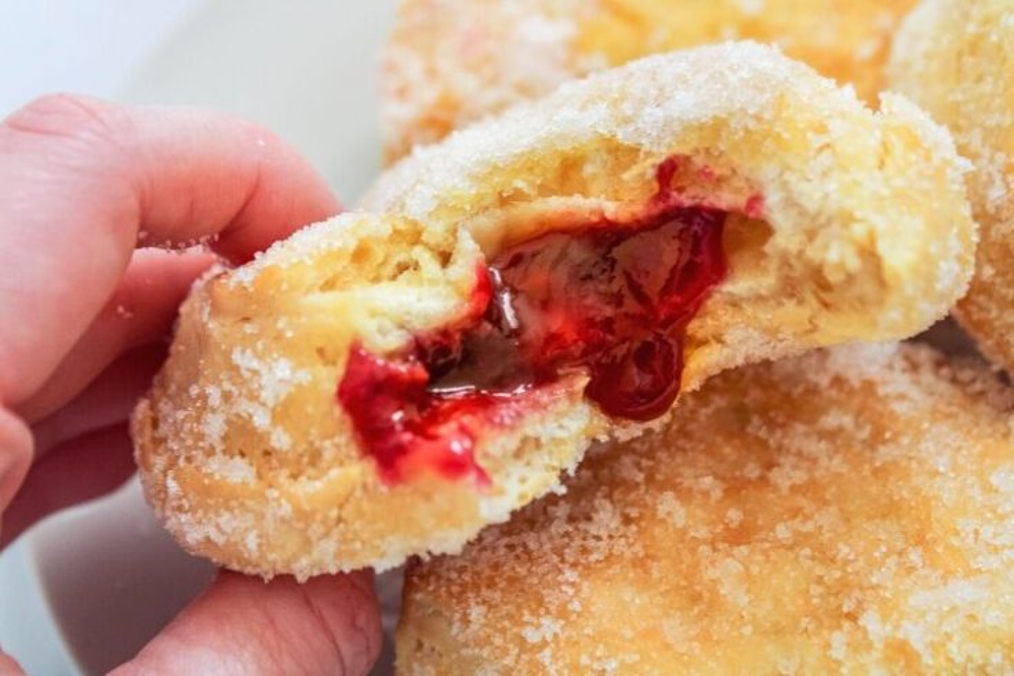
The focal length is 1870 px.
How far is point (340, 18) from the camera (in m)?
0.267
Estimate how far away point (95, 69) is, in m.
0.254
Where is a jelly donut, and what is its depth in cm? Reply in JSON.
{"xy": [541, 306], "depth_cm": 18.5}
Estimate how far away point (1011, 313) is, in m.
0.202
